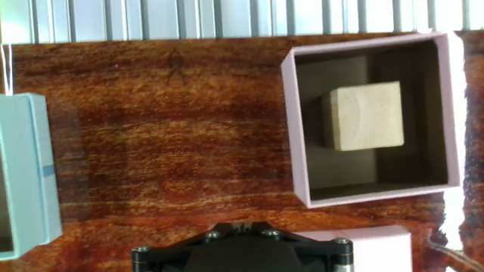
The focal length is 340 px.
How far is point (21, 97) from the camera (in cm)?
33.2
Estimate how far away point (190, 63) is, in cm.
37.9
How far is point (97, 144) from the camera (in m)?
0.378
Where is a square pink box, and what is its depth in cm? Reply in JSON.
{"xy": [294, 129], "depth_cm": 34.4}
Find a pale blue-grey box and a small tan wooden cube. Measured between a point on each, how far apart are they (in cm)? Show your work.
Pale blue-grey box: pixel (31, 174), depth: about 33.3 cm
Small tan wooden cube: pixel (366, 115), depth: about 32.5 cm
Gap across the image: about 32.8 cm
Depth gap = 33.3 - 32.5 = 0.8 cm
Total distance = sqrt(gap across the image^2 + depth gap^2) = sqrt(32.8^2 + 0.8^2) = 32.8 cm
